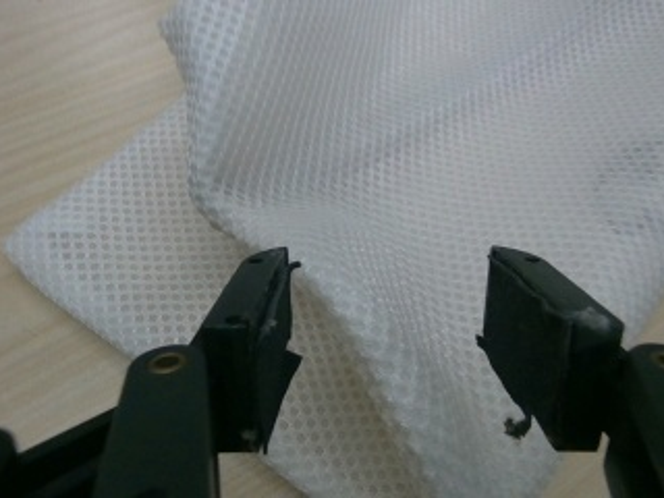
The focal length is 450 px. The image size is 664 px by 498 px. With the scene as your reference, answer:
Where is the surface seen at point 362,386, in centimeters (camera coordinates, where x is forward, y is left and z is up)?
(14.8, -1.0, -4.6)

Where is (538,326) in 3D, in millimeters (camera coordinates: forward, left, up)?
(75, -35, -13)

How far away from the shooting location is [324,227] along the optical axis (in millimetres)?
161

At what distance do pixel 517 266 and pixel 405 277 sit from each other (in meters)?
0.074

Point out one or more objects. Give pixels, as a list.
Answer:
- mesh (494, 133)

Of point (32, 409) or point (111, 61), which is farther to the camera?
point (111, 61)

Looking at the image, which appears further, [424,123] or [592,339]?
[424,123]

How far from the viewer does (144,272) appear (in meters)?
0.161

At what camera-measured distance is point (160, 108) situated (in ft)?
0.622

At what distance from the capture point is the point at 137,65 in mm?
197

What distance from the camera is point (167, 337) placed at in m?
0.152

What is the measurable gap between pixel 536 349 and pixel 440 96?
0.477 ft

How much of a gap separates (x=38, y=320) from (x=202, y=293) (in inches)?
2.11

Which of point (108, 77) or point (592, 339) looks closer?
point (592, 339)

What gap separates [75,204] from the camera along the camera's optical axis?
17.0 cm

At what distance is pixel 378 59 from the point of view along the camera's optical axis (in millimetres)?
190

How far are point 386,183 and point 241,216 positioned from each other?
0.197 ft

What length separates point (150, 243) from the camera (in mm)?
166
